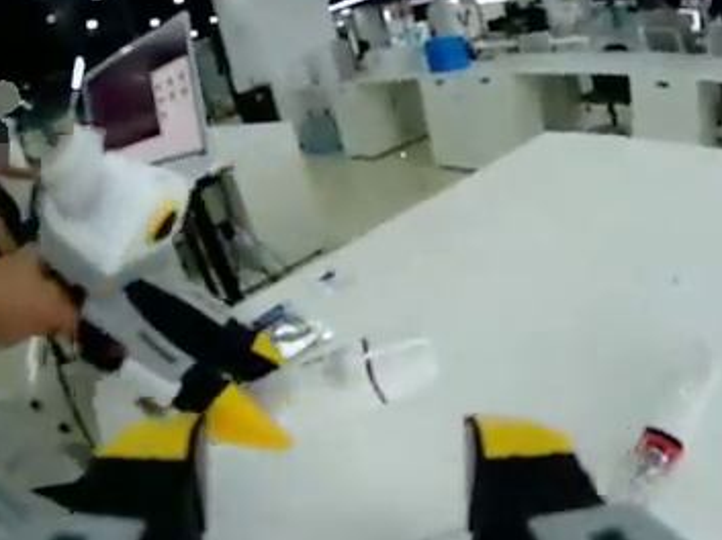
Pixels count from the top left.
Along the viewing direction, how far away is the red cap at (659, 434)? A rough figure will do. That's 0.23 meters.
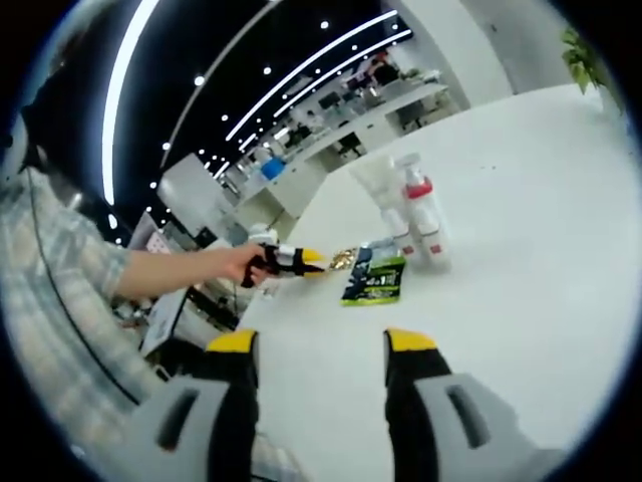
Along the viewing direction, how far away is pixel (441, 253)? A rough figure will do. That's 0.26 meters.
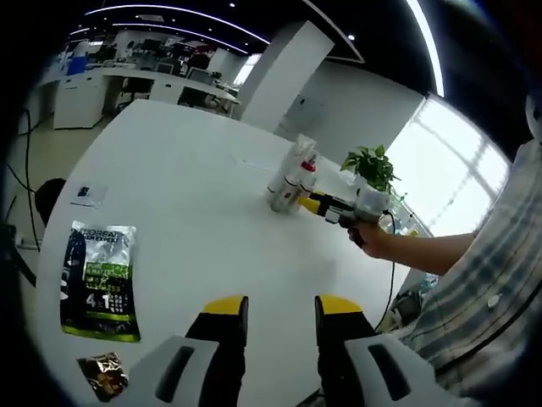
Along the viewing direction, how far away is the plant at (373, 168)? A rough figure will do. That's 0.99 meters.
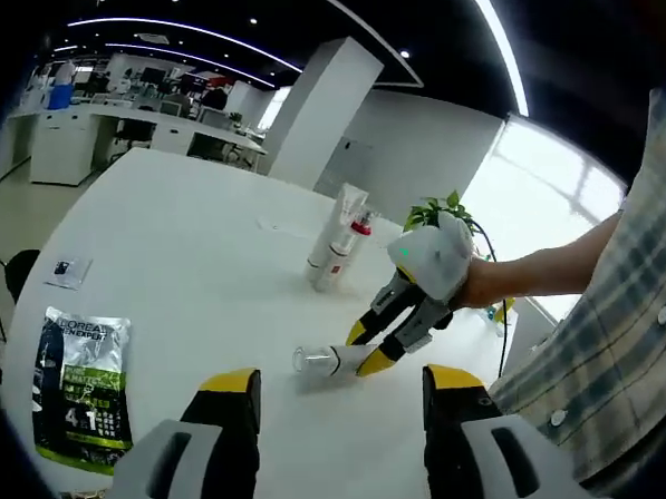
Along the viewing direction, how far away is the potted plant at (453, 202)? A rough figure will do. That's 1.10 meters.
